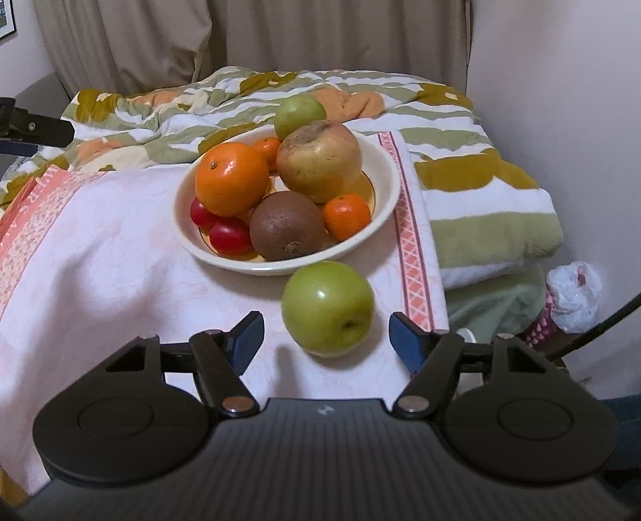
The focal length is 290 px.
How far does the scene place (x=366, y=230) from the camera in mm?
200

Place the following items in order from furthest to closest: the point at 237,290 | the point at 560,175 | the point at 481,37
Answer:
the point at 481,37 > the point at 560,175 > the point at 237,290

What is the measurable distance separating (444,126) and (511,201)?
0.41 metres

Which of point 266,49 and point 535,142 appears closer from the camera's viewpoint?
point 535,142

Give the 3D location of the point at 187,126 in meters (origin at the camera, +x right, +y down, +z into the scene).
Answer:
(-0.419, -0.367, 0.801)

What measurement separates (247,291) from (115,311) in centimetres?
12.4

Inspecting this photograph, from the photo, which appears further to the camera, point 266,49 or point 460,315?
point 266,49

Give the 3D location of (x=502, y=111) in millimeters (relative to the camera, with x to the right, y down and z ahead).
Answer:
(609, -459, 812)

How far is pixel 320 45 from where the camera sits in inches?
44.91

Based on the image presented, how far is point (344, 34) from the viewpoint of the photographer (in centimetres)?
108.6

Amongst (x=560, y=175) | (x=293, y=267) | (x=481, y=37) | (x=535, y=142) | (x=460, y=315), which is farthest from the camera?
(x=481, y=37)

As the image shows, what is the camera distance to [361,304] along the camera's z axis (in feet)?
0.42

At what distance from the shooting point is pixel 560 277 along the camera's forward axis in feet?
1.62

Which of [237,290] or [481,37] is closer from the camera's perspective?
[237,290]

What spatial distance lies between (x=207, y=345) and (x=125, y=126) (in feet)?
3.65

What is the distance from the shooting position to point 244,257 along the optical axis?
0.747ft

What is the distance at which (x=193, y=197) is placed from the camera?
263 millimetres

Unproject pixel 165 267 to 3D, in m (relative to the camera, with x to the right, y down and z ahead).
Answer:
(-0.138, 0.018, 0.234)

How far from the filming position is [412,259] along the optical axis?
0.22m

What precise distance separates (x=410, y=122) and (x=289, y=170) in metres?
0.64

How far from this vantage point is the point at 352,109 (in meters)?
0.79

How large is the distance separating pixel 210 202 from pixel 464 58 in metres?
1.29

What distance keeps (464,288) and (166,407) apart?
0.48 m
